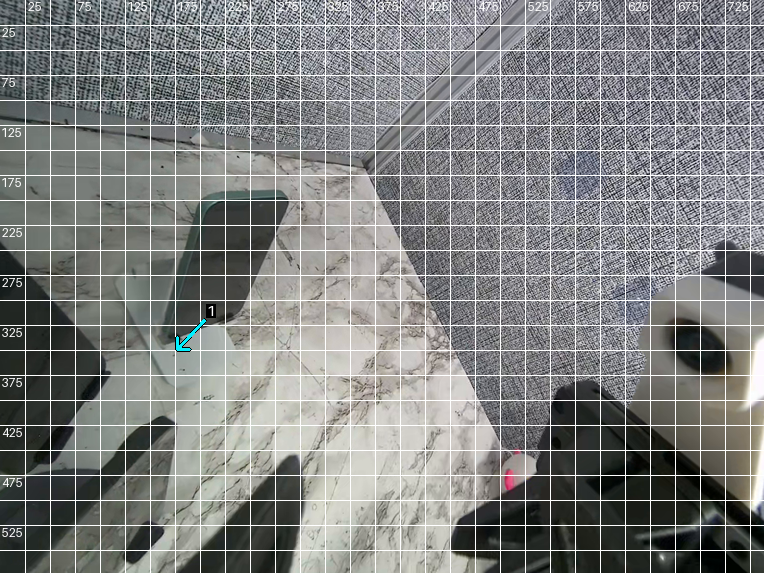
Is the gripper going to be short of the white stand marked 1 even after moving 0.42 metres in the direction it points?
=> no
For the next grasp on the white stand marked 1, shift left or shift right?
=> left
